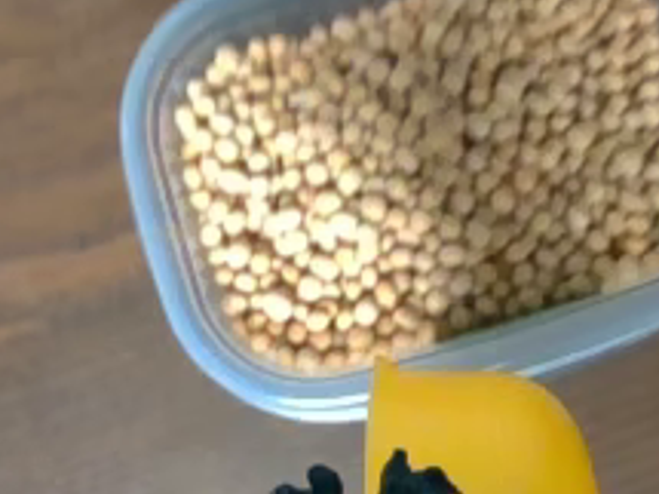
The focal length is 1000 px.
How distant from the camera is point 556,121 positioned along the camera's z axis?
0.27m

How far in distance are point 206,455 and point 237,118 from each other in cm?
10.9

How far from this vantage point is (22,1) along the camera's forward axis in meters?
0.34

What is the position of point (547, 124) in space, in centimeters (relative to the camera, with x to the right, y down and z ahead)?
(6.0, -3.4, 27.3)

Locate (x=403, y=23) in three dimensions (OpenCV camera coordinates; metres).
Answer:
(0.021, -0.062, 0.275)

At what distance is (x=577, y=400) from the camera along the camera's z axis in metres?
0.31

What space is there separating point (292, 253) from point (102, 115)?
99 millimetres

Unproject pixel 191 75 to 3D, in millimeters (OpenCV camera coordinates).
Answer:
(-37, -46, 267)

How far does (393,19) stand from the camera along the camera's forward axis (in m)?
0.28

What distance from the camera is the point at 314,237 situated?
26.8cm

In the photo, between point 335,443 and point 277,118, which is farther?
point 335,443

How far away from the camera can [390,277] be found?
0.27 m

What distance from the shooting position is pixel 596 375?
0.31 metres

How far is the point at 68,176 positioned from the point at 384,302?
12.5 centimetres

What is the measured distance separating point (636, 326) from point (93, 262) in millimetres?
172

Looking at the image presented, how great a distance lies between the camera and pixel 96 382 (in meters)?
0.32

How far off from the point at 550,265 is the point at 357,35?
0.08 meters

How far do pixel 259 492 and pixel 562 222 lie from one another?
0.412 feet

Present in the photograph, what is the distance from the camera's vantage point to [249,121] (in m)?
0.27
